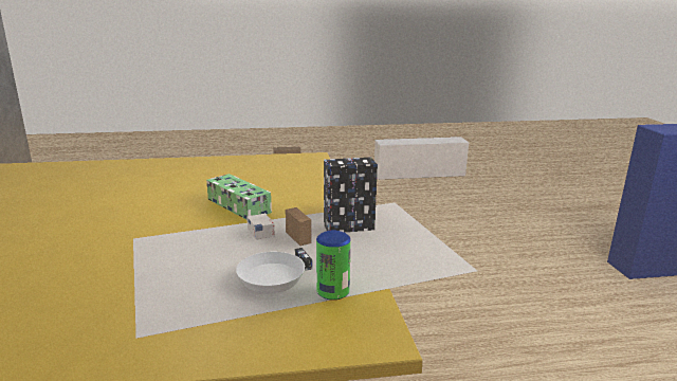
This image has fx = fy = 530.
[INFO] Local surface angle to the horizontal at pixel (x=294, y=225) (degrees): 89 deg
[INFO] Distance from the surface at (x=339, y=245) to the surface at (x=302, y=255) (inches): 7.2 inches
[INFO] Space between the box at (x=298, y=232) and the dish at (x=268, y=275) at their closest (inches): 3.3 inches
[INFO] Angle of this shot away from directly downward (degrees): 69 deg
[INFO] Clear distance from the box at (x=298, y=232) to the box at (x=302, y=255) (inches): 2.0 inches
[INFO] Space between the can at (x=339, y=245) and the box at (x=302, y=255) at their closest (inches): 2.6 inches
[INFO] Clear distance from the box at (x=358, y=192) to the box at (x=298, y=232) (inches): 2.3 inches
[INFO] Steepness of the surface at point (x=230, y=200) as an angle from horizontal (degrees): 90 deg
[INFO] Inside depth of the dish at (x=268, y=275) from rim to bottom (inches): 0.9 inches
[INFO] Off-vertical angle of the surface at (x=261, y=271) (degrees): 90 deg
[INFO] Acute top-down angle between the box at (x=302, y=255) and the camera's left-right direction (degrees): 65 deg
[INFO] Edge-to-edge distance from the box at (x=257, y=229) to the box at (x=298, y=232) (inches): 1.2 inches
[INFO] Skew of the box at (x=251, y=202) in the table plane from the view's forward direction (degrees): 44 deg
